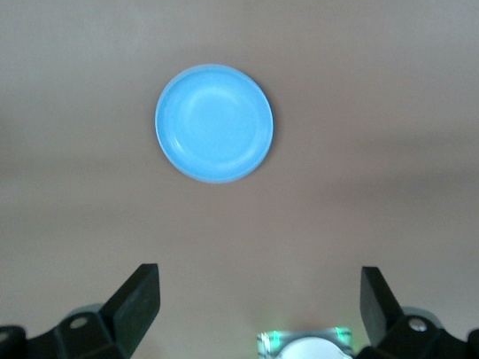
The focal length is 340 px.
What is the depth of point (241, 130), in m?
0.603
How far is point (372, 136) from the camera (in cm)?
61.9
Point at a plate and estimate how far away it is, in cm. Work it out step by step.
Location: (213, 113)
Opposite edges: (155, 124), (273, 124)
Size in pixels = 273 − 155 = 118 px
Actual size ≈ 20.1 cm
Distance = focal length × actual size / size in pixels = 340 × 20.1 / 118 = 57.9 cm
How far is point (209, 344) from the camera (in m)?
0.714
